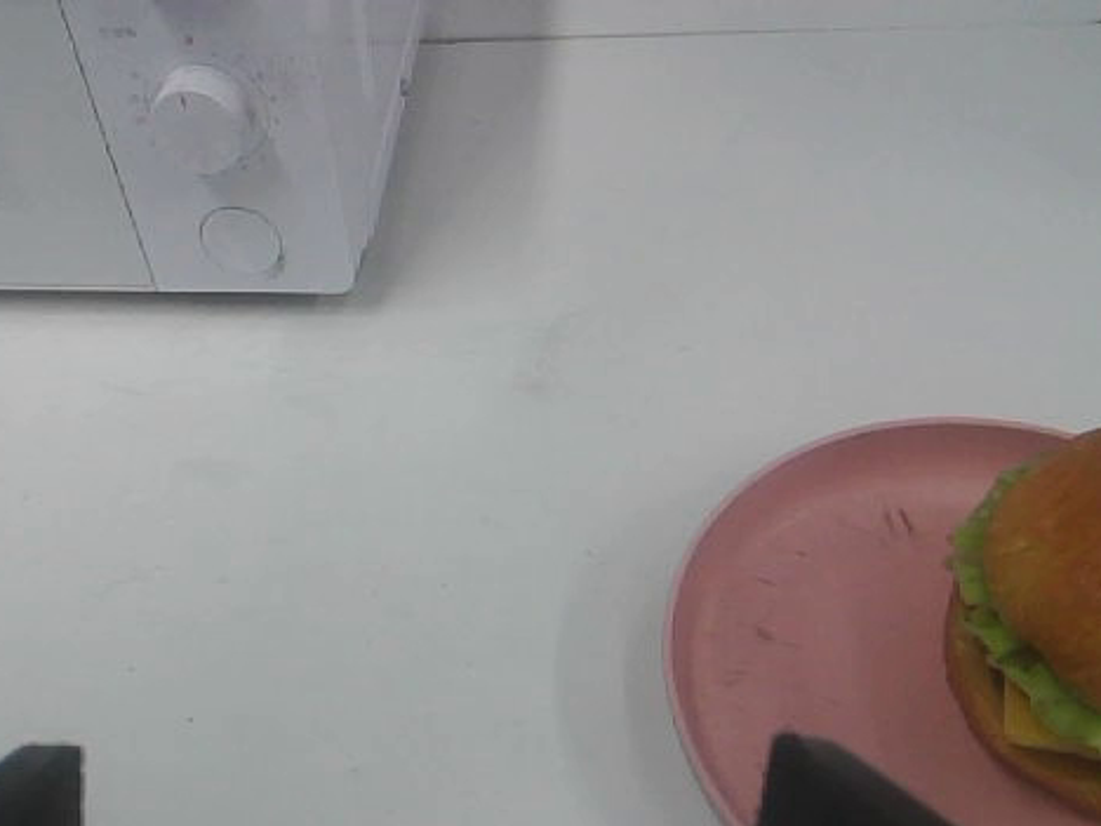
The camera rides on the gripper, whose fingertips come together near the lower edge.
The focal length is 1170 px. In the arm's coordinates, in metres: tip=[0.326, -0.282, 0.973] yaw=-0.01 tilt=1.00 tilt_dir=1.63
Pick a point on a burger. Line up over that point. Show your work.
Burger: at (1078, 622)
Spot straight below the gripper: below the image
Offset right in the image ≈ 0.158 m
Offset up in the image ≈ 0.111 m
Image right, in the arm's axes = (cos(yaw), sin(yaw)) = (cos(-0.01), sin(-0.01)) = (1.000, -0.010)
Image up, in the arm's axes = (-sin(yaw), cos(yaw)) = (0.010, 1.000)
Move = offset right * image right + offset up * image up = 0.158 * (1.000, -0.010) + 0.111 * (0.010, 1.000) = (0.159, 0.109) m
Goal = tip + move = (0.326, -0.282) + (0.159, 0.109) = (0.485, -0.173) m
Length of the move = sqrt(0.159^2 + 0.109^2) = 0.193 m
Lined up to begin with (within 0.02 m)? 0.193 >= 0.02, so no
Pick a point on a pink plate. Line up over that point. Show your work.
Pink plate: at (819, 613)
Spot straight below the gripper: below the image
Offset right in the image ≈ 0.121 m
Offset up in the image ≈ 0.166 m
Image right, in the arm's axes = (cos(yaw), sin(yaw)) = (cos(-0.01), sin(-0.01)) = (1.000, -0.010)
Image up, in the arm's axes = (-sin(yaw), cos(yaw)) = (0.010, 1.000)
Move = offset right * image right + offset up * image up = 0.121 * (1.000, -0.010) + 0.166 * (0.010, 1.000) = (0.123, 0.165) m
Goal = tip + move = (0.326, -0.282) + (0.123, 0.165) = (0.449, -0.117) m
Length of the move = sqrt(0.123^2 + 0.165^2) = 0.206 m
Lined up to begin with (within 0.02 m)? 0.206 >= 0.02, so no
